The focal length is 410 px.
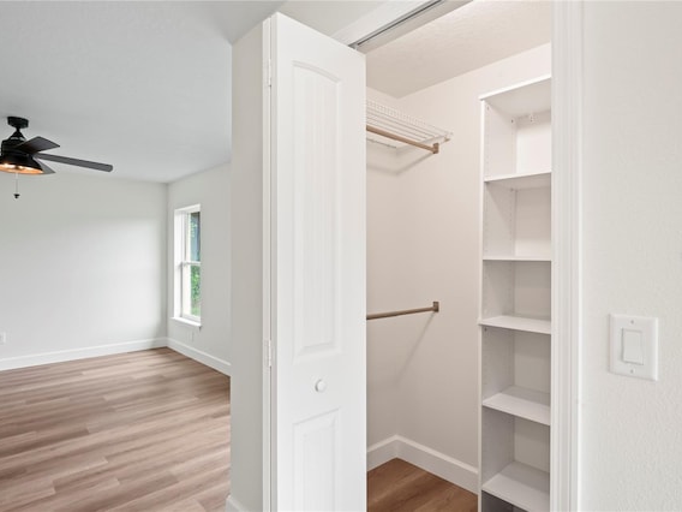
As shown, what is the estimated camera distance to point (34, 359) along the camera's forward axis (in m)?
5.09

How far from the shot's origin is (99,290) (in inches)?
220

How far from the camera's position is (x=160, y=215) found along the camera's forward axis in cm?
613

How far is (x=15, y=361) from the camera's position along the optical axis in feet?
16.3

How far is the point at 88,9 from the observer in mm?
1797

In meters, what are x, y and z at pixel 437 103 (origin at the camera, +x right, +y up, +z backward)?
(0.59, 0.93, -2.49)

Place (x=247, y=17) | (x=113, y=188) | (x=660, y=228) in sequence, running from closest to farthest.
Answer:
(x=660, y=228)
(x=247, y=17)
(x=113, y=188)

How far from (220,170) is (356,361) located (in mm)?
4062

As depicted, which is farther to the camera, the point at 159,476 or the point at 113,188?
the point at 113,188

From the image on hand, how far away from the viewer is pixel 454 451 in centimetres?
238

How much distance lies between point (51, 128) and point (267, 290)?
135 inches

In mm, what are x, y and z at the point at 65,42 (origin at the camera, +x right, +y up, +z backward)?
(-1410, 1090, -2070)

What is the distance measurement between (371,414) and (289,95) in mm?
1942

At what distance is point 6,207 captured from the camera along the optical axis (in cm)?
490

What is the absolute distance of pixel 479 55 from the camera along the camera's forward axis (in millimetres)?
2142

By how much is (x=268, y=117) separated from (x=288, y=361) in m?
0.76

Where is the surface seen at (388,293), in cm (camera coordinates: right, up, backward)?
(30, -24, -254)

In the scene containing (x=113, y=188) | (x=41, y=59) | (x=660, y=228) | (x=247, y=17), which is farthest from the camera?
(x=113, y=188)

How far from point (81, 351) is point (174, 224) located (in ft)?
6.90

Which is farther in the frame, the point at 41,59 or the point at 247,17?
the point at 41,59

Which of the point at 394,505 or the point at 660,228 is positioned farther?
the point at 394,505

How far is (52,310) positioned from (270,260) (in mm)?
5354

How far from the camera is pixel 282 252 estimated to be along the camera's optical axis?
4.11ft
